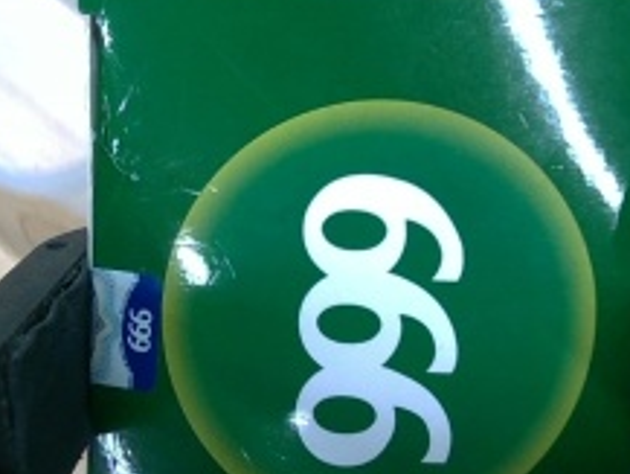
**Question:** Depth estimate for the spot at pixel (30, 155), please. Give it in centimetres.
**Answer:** 27.9 centimetres

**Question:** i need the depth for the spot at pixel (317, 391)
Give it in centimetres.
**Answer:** 8.0 centimetres

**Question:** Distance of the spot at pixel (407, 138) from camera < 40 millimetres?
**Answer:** Nope

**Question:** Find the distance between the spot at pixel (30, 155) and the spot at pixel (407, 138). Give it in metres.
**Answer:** 0.247 metres

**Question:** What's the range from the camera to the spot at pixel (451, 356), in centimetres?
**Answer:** 7.9 centimetres

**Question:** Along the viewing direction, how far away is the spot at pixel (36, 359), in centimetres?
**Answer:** 6.7 centimetres

